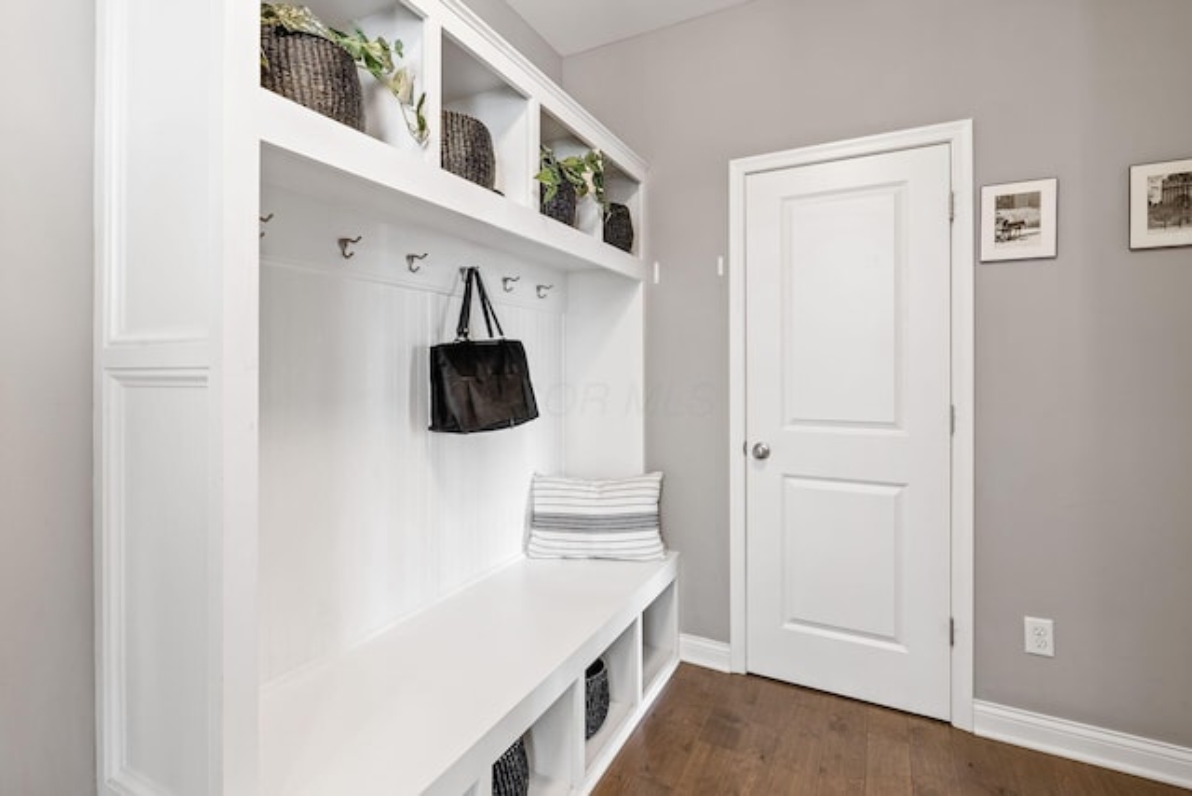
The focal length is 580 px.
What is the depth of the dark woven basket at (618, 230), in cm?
228.9
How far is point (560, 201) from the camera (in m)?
1.90
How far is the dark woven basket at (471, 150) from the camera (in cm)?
147.1
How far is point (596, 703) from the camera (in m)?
1.84
